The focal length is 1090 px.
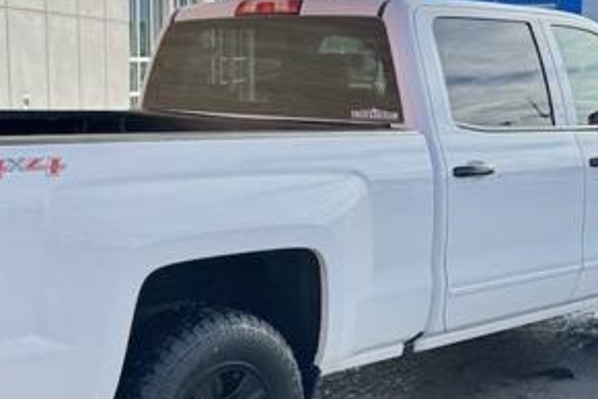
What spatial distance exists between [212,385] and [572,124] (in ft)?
8.44

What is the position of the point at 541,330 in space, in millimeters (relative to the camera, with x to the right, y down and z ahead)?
(1653, 894, 7488)

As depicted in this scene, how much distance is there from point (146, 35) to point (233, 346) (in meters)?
16.5

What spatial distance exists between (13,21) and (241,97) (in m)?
8.12

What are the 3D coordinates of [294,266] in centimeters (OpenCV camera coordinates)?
(-2, 26, 420)

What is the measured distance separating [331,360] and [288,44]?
5.46 ft

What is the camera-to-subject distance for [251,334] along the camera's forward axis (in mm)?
3858

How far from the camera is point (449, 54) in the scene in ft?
16.3

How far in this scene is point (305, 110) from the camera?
5.11 metres

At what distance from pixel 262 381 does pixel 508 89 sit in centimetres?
205

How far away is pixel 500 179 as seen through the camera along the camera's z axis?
194 inches

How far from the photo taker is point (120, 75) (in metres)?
16.7

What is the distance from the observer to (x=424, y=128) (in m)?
4.65

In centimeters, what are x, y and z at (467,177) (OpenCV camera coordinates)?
(72, -9, 472)

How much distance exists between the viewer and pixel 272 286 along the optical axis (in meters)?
4.26

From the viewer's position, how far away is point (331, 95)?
5.03m

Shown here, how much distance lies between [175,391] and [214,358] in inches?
8.0

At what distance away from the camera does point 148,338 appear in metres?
3.67
